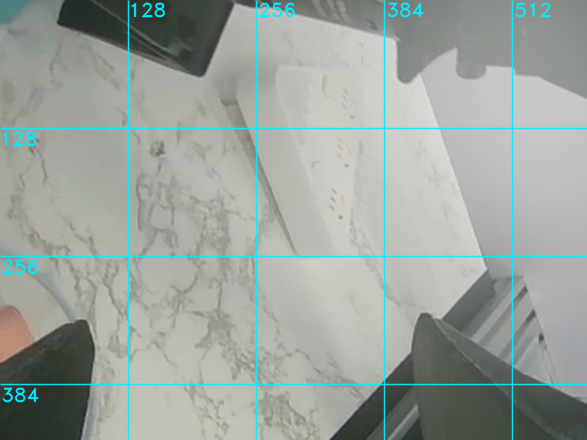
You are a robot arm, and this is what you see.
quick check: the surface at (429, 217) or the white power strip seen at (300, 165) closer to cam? The white power strip seen at (300, 165)
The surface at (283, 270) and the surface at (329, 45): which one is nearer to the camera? The surface at (283, 270)
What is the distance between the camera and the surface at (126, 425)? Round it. 35 cm
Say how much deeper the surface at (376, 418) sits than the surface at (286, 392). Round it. 7 cm
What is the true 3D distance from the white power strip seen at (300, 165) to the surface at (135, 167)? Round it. 11 cm
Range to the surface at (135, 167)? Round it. 39 cm
